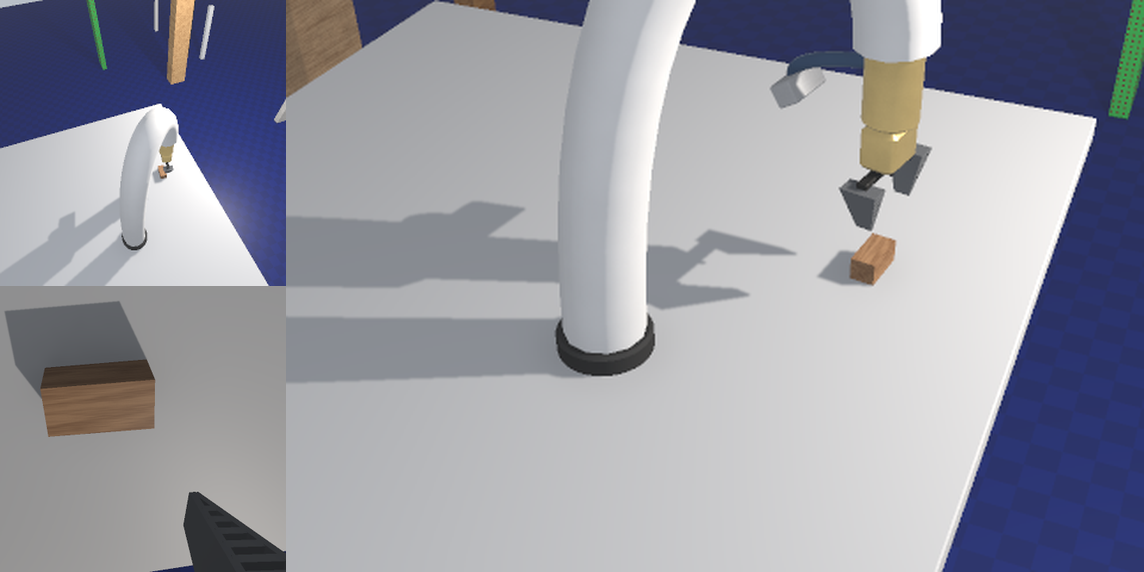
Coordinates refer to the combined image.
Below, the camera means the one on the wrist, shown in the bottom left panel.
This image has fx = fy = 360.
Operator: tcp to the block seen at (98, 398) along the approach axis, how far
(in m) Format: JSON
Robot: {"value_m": 0.05}
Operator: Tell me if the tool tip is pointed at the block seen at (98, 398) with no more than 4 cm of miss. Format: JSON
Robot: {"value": true}
